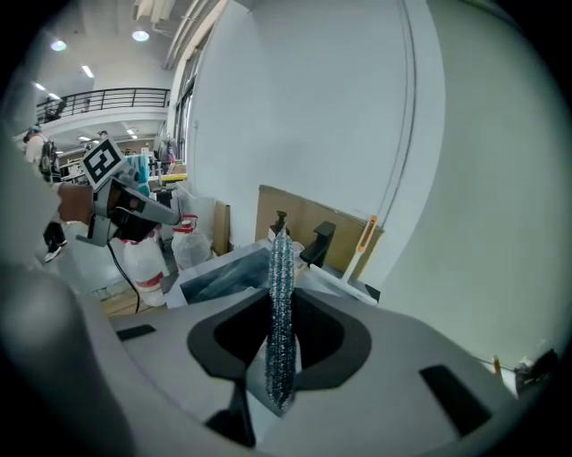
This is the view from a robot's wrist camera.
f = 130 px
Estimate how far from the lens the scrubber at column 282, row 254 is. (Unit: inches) 3.5 inches
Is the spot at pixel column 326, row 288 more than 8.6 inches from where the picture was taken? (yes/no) yes
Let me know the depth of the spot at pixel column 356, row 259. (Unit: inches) 14.9 inches
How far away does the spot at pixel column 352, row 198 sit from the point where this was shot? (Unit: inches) 17.6 inches
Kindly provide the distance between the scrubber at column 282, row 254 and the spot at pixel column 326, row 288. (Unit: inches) 15.1 inches
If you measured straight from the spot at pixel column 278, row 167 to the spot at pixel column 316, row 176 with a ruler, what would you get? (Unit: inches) 8.4 inches
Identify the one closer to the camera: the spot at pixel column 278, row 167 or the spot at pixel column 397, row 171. the spot at pixel column 397, row 171
